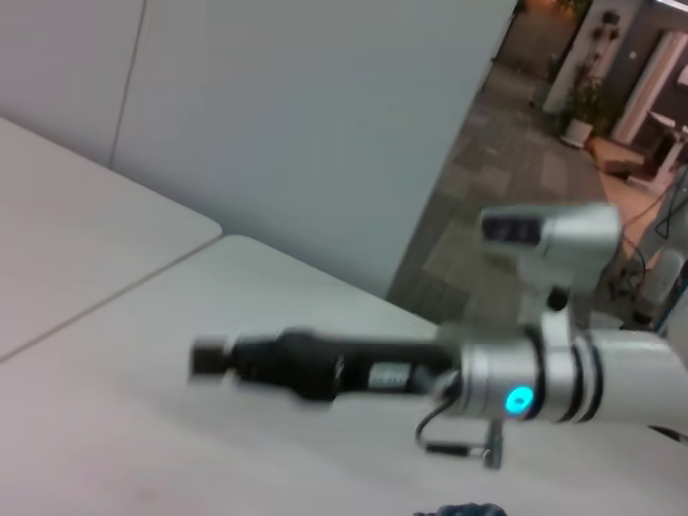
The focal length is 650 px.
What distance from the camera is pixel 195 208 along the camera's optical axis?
2.712 ft

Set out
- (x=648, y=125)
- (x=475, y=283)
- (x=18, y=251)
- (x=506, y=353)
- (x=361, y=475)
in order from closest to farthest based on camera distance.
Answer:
(x=506, y=353) < (x=361, y=475) < (x=18, y=251) < (x=475, y=283) < (x=648, y=125)

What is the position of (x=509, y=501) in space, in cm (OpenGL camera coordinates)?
(13.4, -18.8, -51.5)

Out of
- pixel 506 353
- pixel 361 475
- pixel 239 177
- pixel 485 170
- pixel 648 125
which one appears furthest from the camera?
pixel 648 125

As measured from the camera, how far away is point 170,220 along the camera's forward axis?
0.755 metres

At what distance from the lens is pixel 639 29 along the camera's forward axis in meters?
6.223

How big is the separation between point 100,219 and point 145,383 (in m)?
0.269

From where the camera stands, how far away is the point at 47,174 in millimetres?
757

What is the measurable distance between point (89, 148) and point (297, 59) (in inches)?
12.06

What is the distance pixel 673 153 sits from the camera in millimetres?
5932

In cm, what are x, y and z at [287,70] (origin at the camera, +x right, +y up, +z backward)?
(-5.5, 21.3, -73.2)

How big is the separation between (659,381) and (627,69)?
687.5 centimetres

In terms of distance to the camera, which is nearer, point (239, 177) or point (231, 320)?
point (231, 320)

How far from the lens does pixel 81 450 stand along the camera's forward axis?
421 millimetres

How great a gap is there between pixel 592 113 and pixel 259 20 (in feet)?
22.389

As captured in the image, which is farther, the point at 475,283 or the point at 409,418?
the point at 475,283

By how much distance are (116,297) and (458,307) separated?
2.051 metres

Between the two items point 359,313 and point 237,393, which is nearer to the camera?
point 237,393

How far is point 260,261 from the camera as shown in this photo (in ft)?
2.423

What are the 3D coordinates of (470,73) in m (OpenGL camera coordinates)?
(0.138, 0.194, -0.681)

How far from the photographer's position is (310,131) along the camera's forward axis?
74.8 centimetres

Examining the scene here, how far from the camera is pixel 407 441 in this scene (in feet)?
1.773

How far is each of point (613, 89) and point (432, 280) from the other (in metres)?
4.929
